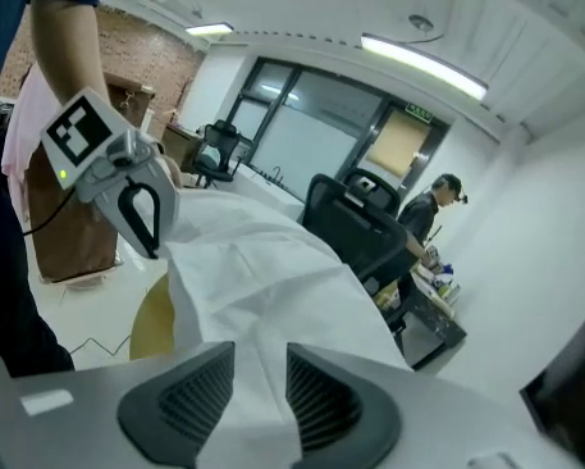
**Can you tell how far the spot at pixel x=337, y=196 is from the camera? No need to be exact. Don't use digits.**
eighty-seven centimetres

**From the camera, how far is the spot at pixel x=376, y=171? No need to be exact. Don't use digits.**
two hundred sixty-nine centimetres

**Tell me the distance between the camera and the spot at pixel x=137, y=119. No need to be exact. Don't use digits.**
fifty-three centimetres

**What's the depth of the spot at pixel x=362, y=89 in this frame? No need to be exact. Don't use digits.**
two hundred fifty-eight centimetres

**Would you say the spot at pixel x=429, y=167 or the spot at pixel x=348, y=113 is farther from the camera?**
the spot at pixel x=348, y=113

